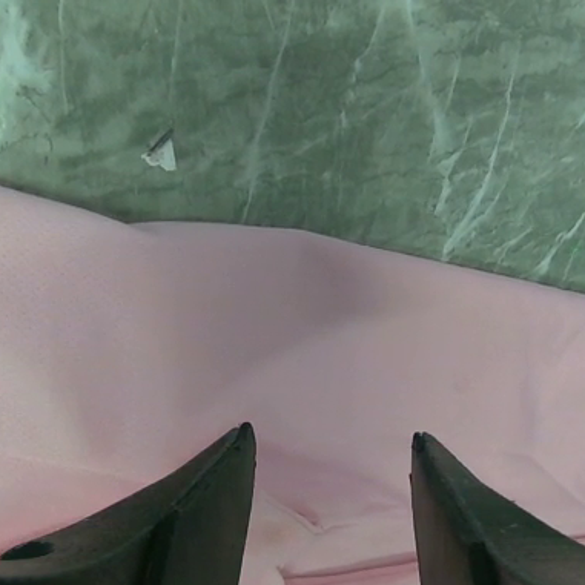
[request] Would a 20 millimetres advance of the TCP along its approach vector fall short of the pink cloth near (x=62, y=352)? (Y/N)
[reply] Y
